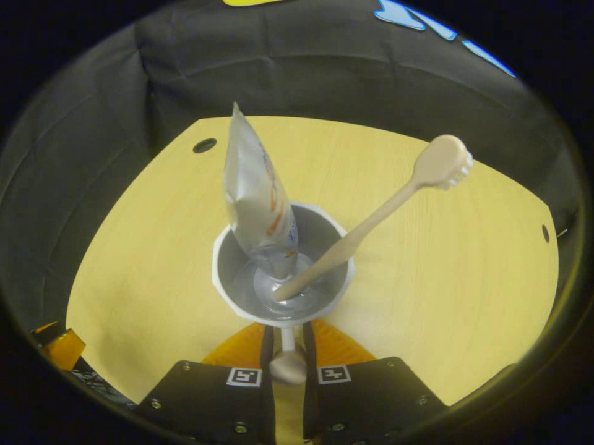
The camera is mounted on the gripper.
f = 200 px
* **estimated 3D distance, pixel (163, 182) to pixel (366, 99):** 46.8 cm
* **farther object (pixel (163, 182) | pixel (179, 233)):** Pixel (163, 182)
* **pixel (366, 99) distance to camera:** 36.7 cm
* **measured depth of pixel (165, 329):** 17.1 cm
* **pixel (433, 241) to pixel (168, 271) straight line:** 34.5 cm
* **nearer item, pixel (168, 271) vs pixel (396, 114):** Pixel (168, 271)
